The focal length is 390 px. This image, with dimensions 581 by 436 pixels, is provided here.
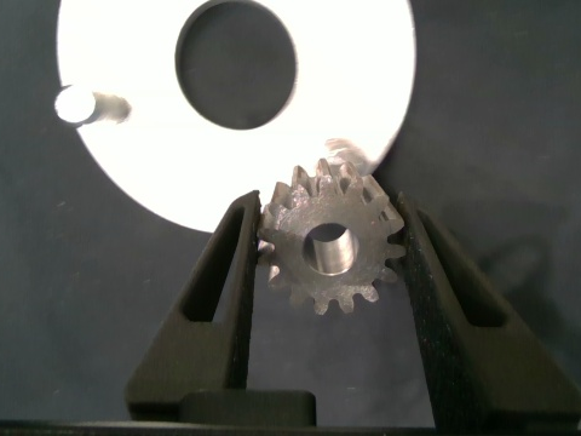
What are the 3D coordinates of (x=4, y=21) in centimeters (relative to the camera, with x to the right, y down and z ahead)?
(-11.4, -7.9, 15.6)

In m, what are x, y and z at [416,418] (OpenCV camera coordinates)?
(0.066, 0.104, 0.202)

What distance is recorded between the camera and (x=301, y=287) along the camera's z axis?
0.362ft

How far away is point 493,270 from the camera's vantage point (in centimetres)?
18.3

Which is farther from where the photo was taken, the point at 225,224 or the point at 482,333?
the point at 225,224

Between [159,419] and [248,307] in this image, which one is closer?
[159,419]

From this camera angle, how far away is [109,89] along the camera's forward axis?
0.157 m

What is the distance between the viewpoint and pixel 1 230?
176 millimetres

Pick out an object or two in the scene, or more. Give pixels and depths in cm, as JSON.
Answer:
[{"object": "white disc", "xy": [373, 73], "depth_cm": 15.6}, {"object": "silvery planetary gear", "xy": [329, 252], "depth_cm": 11.9}]

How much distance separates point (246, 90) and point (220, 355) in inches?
4.70

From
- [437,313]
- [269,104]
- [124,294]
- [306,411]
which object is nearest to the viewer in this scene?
[306,411]

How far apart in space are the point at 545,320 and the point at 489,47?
13.1 centimetres

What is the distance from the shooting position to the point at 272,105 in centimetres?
16.2

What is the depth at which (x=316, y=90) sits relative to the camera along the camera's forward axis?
15.7cm

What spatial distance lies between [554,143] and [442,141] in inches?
1.97

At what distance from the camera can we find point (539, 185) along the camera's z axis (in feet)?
0.569

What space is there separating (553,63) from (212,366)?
0.179 metres

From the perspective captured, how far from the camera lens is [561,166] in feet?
0.563
